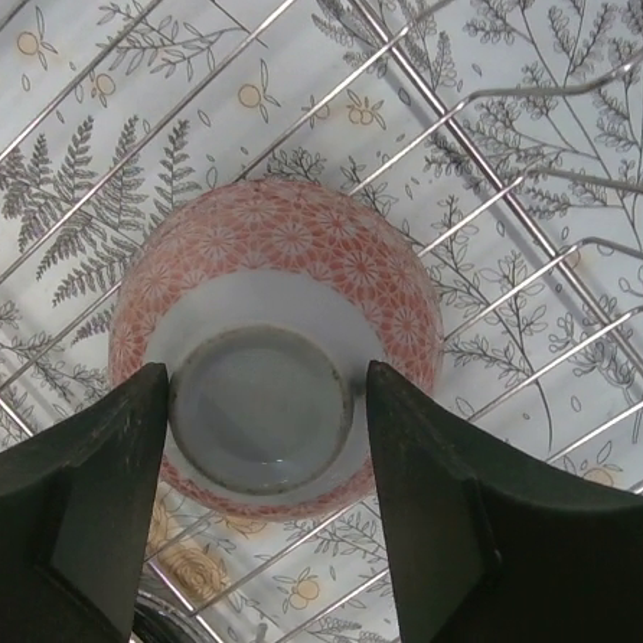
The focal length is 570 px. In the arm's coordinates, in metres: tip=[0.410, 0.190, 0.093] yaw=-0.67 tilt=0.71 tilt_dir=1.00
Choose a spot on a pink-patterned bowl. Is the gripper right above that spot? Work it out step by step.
Pink-patterned bowl: pixel (267, 293)
Where the gripper would land: (267, 376)
Gap right in the picture ≈ 0.000 m
Gap up in the picture ≈ 0.023 m
Picture right, in the arm's axes = (cos(yaw), sin(yaw)) = (cos(-0.67), sin(-0.67)) = (0.784, -0.621)
Picture up, in the arm's axes = (-sin(yaw), cos(yaw)) = (0.621, 0.784)
Move = gap right · picture right + gap up · picture up = 0.000 · (0.784, -0.621) + 0.023 · (0.621, 0.784) = (0.014, 0.018) m
New position = tip + move = (0.410, 0.190) + (0.014, 0.018) = (0.424, 0.208) m
Length of the move = √(0.014² + 0.018²) = 0.023 m
Lined up (within 0.02 m)? 0.023 ≥ 0.02, so no
